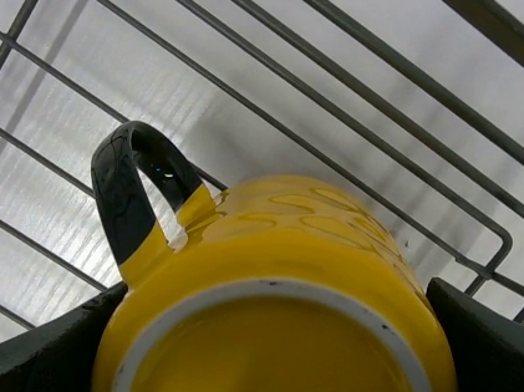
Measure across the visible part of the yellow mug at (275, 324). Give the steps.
Physical span ≈ 6.5 cm
Opposite edges: (108, 324), (437, 324)
Span in pixels = 437 - 108 = 329 px
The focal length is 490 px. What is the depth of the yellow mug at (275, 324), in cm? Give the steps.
Depth = focal length * physical span / span in pixels = 490 * 6.5 / 329 = 9.7 cm
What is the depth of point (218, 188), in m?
0.20
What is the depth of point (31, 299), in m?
0.21
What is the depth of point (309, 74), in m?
0.19
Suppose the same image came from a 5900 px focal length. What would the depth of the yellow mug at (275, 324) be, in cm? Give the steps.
Depth = focal length * physical span / span in pixels = 5900 * 6.5 / 329 = 116.6 cm
